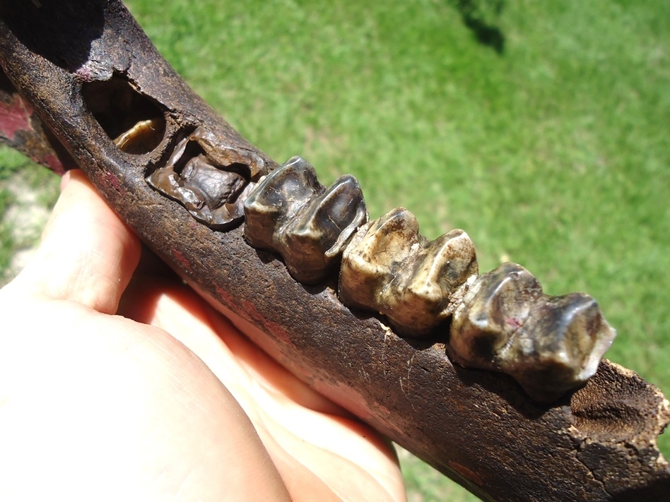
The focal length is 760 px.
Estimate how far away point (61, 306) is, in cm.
13.2
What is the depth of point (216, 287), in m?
0.148
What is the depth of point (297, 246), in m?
0.130
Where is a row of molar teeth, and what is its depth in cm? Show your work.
Position in the image: (390, 265)
Edges: (125, 135), (595, 364)
Size in pixels = √((595 - 125)² + (364 - 135)²) = 523 px
True size ≈ 8.8 cm
Depth = focal length × true size / size in pixels = 760 × 8.8 / 523 = 12.8 cm
